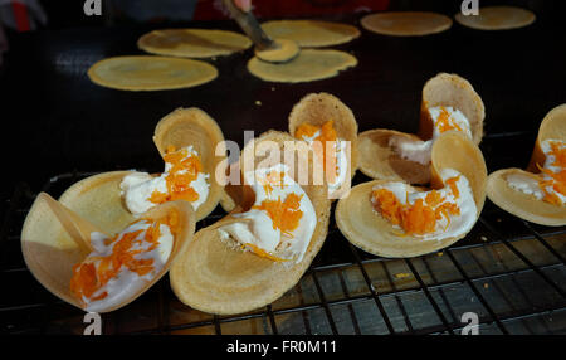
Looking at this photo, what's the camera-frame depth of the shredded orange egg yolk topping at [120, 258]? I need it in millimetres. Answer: Approx. 260 millimetres.
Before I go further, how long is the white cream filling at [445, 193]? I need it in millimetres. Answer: Approx. 50 millimetres.
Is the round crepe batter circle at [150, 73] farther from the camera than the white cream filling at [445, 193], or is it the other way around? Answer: The round crepe batter circle.
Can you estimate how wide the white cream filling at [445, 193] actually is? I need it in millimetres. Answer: Approx. 35 millimetres.
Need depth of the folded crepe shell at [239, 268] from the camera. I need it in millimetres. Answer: Approx. 271 millimetres.
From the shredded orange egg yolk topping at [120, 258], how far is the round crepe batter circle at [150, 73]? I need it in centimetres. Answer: Approx. 19.8 centimetres.
